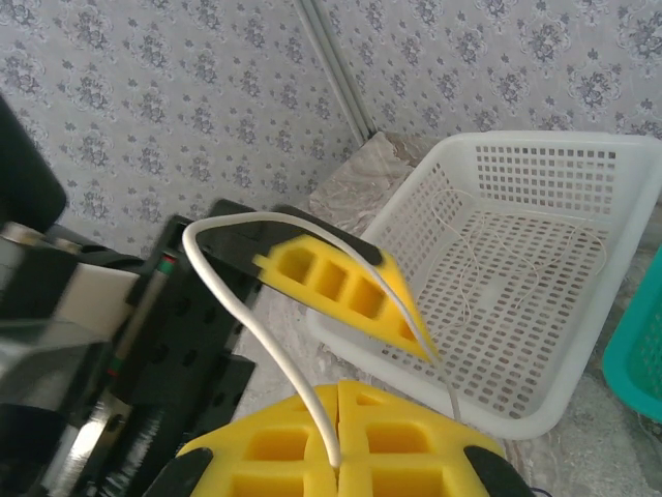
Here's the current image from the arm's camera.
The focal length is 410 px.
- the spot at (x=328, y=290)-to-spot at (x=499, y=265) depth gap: 373 mm
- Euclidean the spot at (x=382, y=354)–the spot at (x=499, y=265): 183 mm
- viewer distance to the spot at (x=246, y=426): 71 mm
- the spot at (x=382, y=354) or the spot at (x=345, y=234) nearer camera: the spot at (x=345, y=234)
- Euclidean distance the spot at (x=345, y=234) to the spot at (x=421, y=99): 694 mm
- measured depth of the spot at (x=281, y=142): 827 mm
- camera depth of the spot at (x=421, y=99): 749 mm
